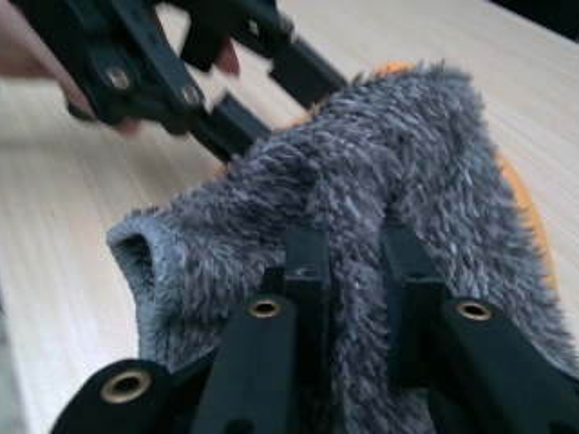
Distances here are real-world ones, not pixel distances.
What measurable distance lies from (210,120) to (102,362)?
0.120 meters

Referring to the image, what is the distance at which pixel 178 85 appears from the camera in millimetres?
135

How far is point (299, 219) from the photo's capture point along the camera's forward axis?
0.095 m

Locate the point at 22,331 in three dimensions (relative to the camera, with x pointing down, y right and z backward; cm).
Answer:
(5.3, -12.3, -18.7)

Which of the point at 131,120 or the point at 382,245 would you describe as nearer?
the point at 382,245

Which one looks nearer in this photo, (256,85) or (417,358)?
(417,358)

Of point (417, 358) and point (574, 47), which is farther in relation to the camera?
point (574, 47)

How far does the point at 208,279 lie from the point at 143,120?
0.247ft

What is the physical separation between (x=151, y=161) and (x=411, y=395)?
0.235 metres

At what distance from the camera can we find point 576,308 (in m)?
0.210

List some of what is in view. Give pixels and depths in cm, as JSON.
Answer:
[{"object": "grey furry cloth", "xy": [377, 170], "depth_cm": 9.2}]

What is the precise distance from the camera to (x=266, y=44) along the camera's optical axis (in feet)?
0.604

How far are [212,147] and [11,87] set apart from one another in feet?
0.862

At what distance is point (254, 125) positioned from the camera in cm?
14.3

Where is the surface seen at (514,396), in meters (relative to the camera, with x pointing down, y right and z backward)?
(0.022, 0.028, -0.048)

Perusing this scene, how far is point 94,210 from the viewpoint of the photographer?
9.36 inches

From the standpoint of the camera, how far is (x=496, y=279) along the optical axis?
0.098 m

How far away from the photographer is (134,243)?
100mm
